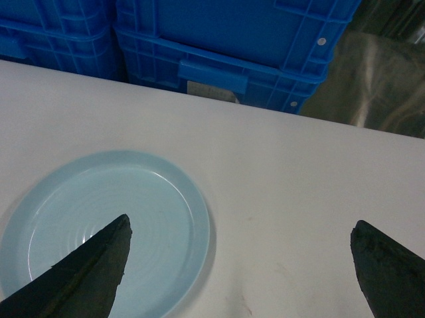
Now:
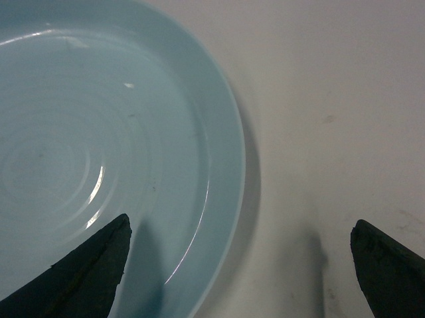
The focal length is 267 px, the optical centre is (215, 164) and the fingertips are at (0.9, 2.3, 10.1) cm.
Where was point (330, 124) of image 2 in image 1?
[249, 221]
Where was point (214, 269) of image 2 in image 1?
[194, 283]
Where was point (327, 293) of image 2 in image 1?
[241, 297]
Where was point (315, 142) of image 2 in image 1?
[242, 229]
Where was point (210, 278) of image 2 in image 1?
[191, 286]
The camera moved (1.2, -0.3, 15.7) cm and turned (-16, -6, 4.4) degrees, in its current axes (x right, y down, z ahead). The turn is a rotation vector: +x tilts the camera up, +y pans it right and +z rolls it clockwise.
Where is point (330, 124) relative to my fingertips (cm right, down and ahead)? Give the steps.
Same point in image 1: (249, 221)
Lens distortion: small
With the camera's turn undone = (249, 221) rotated by (16, 6, -4.4) degrees = (279, 142)
Parallax in x = 279 − 330 = -51 px
Pixels from centre = 279 − 215 = 64 px
Depth = (focal length × move right − pixels from centre × move ahead) / parallax = (267 × 1.2 − 64 × 15.7) / (-51) = (320.4 − 1004.8) / (-51) = -684.4 / (-51) = 13.4 cm
Right of the camera = (x − centre x) × depth / focal length = (330 − 215) × 13.4 / 267 = 5.8 cm
Down from the camera = (y − centre y) × depth / focal length = (124 − 164) × 13.4 / 267 = -2.0 cm
Offset = (right, down, depth) − fingertips = (5.8, -2.0, 13.4) − (0.9, 2.3, 10.1) = (4.9, -4.3, 3.3) cm
Between the fingers? no
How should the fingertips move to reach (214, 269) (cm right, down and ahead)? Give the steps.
Same point in image 1: (194, 283)
Lens distortion: small
With the camera's turn undone = (194, 283) rotated by (16, 6, -4.4) degrees = (228, 202)
Parallax in y = 202 − 269 = -67 px
Pixels from centre = 202 − 164 = 38 px
Depth = (focal length × move down − pixels from centre × move ahead) / parallax = (267 × (-0.3) − 38 × 15.7) / (-67) = (-80.1 − 596.6) / (-67) = -676.7 / (-67) = 10.1 cm
Right of the camera = (x − centre x) × depth / focal length = (214 − 215) × 10.1 / 267 = 0.0 cm
Down from the camera = (y − centre y) × depth / focal length = (269 − 164) × 10.1 / 267 = 4.0 cm
Offset = (right, down, depth) − fingertips = (0.0, 4.0, 10.1) − (0.9, 2.3, 10.1) = (-0.9, 1.7, 0.0) cm
Between the fingers? maybe
